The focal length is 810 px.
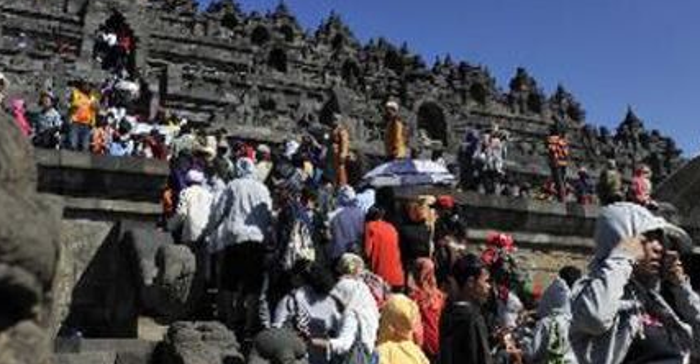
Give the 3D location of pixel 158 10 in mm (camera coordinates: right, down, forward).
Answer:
(-8204, -7318, 34479)

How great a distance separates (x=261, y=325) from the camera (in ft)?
21.2

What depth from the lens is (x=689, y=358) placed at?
354cm

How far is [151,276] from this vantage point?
6677 mm

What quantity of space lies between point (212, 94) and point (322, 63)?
13878 millimetres

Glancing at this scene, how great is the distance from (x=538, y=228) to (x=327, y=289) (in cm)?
600

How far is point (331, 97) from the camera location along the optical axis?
27.9 meters

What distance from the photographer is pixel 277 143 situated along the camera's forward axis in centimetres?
2033

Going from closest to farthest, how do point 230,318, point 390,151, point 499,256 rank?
point 230,318, point 499,256, point 390,151

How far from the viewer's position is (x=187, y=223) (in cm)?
747

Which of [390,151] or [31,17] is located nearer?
[390,151]

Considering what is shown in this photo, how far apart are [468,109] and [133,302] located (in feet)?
103

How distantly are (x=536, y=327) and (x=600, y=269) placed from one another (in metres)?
2.51

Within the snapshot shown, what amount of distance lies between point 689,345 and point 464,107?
34.3 metres

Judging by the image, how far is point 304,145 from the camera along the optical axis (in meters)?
12.5

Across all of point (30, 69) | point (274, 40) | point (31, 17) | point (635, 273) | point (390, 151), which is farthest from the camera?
point (274, 40)

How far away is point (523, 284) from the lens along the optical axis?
9.49 m

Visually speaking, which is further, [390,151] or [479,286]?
[390,151]

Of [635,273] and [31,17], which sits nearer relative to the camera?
[635,273]

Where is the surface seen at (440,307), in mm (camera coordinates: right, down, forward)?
(699, 978, 6353)

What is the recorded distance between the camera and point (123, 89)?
18.1 meters

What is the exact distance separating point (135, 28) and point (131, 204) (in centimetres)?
2344

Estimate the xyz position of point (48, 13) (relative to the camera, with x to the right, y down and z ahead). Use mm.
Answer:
(-11397, -6349, 30269)
